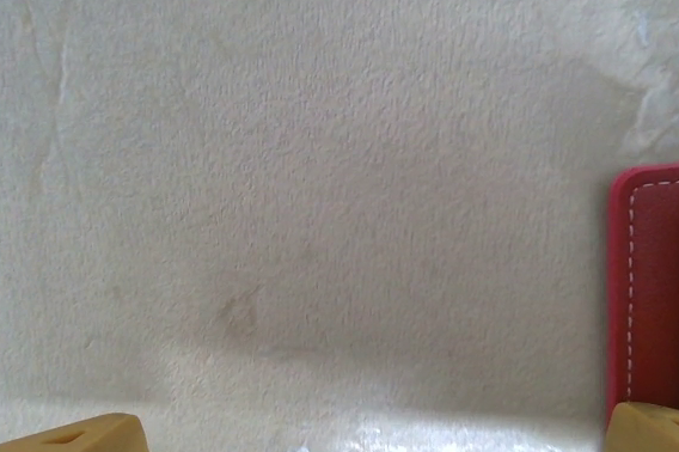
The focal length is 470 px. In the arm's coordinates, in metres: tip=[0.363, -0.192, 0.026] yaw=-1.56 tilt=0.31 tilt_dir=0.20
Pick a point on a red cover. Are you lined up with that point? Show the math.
Red cover: pixel (652, 196)
Where the gripper would land: (373, 408)
Error right in the image: about 0.054 m
Error up in the image: about 0.046 m
Image right, in the arm's axes = (cos(yaw), sin(yaw)) = (cos(-1.56), sin(-1.56)) = (0.011, -1.000)
Image up, in the arm's axes = (-sin(yaw), cos(yaw)) = (1.000, 0.011)
Move = error right * image right + error up * image up = 0.054 * (0.011, -1.000) + 0.046 * (1.000, 0.011) = (0.047, -0.053) m
Goal = tip + move = (0.363, -0.192) + (0.047, -0.053) = (0.410, -0.245) m
Length of the move = sqrt(0.047^2 + (-0.053)^2) = 0.071 m
Lined up (within 0.02 m)? 0.071 >= 0.02, so no
